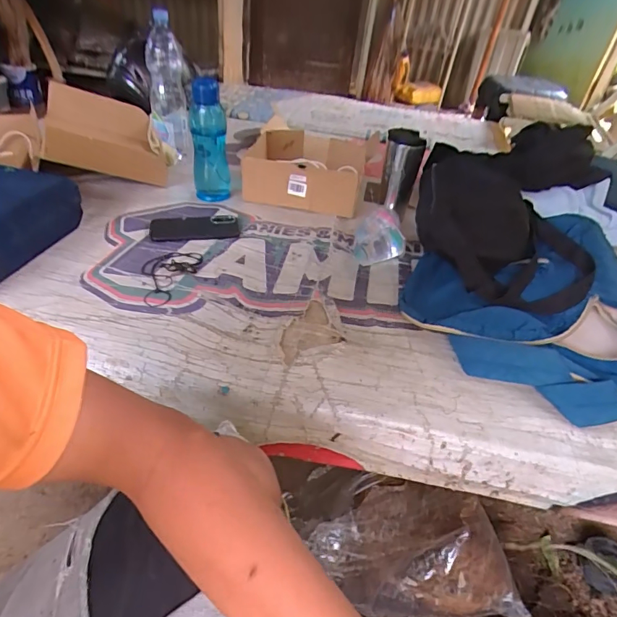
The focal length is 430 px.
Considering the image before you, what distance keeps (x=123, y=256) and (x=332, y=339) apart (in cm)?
38.4

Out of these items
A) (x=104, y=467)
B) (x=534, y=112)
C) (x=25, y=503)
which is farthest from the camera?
(x=534, y=112)

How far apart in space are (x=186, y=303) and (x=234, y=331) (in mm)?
86

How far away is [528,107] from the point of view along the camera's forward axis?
153.8cm

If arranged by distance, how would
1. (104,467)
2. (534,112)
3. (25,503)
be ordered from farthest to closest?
(534,112)
(25,503)
(104,467)

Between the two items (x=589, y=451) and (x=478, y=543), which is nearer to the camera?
(x=589, y=451)

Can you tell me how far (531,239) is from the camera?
0.757 metres

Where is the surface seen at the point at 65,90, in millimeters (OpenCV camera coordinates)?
(-553, -495, 967)

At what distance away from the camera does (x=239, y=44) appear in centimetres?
225.3

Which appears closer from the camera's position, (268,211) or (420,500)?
(420,500)

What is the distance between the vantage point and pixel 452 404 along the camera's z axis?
1.853 ft

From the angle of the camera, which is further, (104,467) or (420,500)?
(420,500)

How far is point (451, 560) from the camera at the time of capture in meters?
0.637

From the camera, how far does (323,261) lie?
79.3cm

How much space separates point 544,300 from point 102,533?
68.5 centimetres

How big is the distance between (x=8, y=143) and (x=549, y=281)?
3.755 feet

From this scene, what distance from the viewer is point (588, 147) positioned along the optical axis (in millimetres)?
930

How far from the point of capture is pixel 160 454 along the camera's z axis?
0.953 feet

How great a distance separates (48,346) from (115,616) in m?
0.228

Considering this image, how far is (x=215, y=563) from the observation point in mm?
279

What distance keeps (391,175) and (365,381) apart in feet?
1.680

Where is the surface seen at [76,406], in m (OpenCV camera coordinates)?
(-0.134, 0.057, 0.245)

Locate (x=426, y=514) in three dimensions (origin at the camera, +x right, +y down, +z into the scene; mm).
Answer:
(174, 302, 624)
